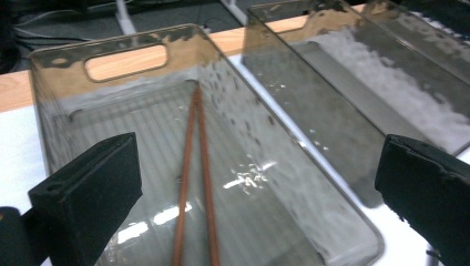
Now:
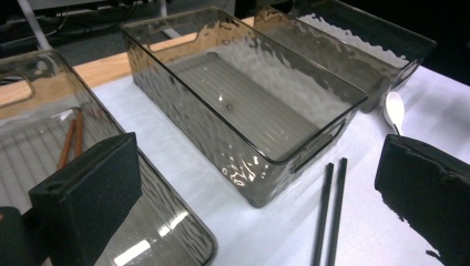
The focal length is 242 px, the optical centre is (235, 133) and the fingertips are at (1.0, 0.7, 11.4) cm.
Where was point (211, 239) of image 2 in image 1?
[378, 235]
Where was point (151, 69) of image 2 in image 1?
[274, 51]
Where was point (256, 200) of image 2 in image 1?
[369, 199]
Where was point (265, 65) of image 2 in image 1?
[377, 64]
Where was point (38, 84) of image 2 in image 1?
[174, 55]
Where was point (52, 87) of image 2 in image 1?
[184, 58]
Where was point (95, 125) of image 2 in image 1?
[216, 100]
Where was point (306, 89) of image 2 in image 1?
[425, 96]
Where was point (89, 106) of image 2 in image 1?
[218, 81]
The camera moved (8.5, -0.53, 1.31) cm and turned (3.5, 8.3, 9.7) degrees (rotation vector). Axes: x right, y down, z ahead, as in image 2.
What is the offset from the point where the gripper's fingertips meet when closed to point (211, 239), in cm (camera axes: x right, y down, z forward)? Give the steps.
Same point in image 1: (378, 235)
Lens distortion: small
Without the rotation = (378, 235) rotated by (-3.5, -8.3, -9.7) degrees = (352, 223)
Disparity in x = 352 - 211 = 141 px
Pixels from centre = 352 - 235 = 117 px
Depth = (focal length × move right - pixels from centre × move ahead) / disparity = (242 × 8.5 - 117 × 1.31) / 141 = (2057 - 153.27) / 141 = 1903.73 / 141 = 13.5 cm
Right of the camera = (x - centre x) × depth / focal length = (211 - 235) × 13.5 / 242 = -1.3 cm
Down from the camera = (y - centre y) × depth / focal length = (239 - 133) × 13.5 / 242 = 5.9 cm
From the fingertips = (right, down, depth) - fingertips = (-1.3, 5.9, 13.5) - (1.0, 0.7, 11.4) = (-2.3, 5.2, 2.1) cm
Between the fingers? no
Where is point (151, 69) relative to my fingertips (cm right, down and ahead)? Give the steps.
Same point in image 1: (274, 51)
Lens distortion: small
Without the rotation = (274, 51) rotated by (-3.5, -8.3, -9.7) degrees = (226, 65)
Disparity in x = 226 - 151 = 75 px
Pixels from centre = 226 - 235 = -9 px
Depth = (focal length × move right - pixels from centre × move ahead) / disparity = (242 × 8.5 - (-9) × 1.31) / 75 = (2057 - (-11.79)) / 75 = 2068.79 / 75 = 27.6 cm
Right of the camera = (x - centre x) × depth / focal length = (151 - 235) × 27.6 / 242 = -9.6 cm
Down from the camera = (y - centre y) × depth / focal length = (69 - 133) × 27.6 / 242 = -7.3 cm
From the fingertips = (right, down, depth) - fingertips = (-9.6, -7.3, 27.6) - (1.0, 0.7, 11.4) = (-10.6, -8.0, 16.2) cm
Between the fingers? no
